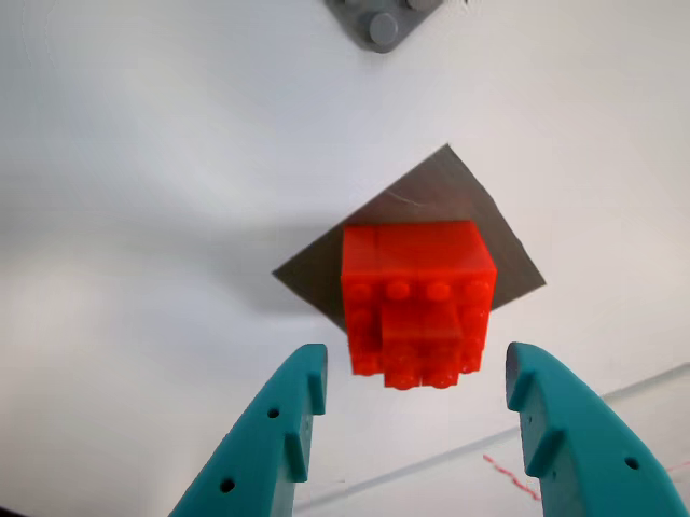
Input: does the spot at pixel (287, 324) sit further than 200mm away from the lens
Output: No.
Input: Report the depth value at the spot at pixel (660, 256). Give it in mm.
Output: The depth of the spot at pixel (660, 256) is 83mm.
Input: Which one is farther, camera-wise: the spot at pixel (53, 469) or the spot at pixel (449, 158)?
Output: Seen from the camera, of the spot at pixel (53, 469) and the spot at pixel (449, 158) the further one is the spot at pixel (53, 469).
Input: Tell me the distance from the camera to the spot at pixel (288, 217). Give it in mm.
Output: The depth at the spot at pixel (288, 217) is 83mm.
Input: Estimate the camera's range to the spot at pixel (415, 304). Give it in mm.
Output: The depth of the spot at pixel (415, 304) is 69mm.
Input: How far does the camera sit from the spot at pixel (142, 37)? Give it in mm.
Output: In this image, the depth of the spot at pixel (142, 37) is roughly 65mm.
